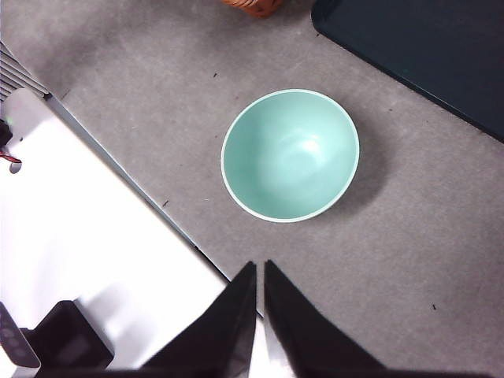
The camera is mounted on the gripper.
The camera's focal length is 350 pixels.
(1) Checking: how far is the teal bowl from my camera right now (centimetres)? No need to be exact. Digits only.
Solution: 36
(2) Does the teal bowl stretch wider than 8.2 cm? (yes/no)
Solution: Yes
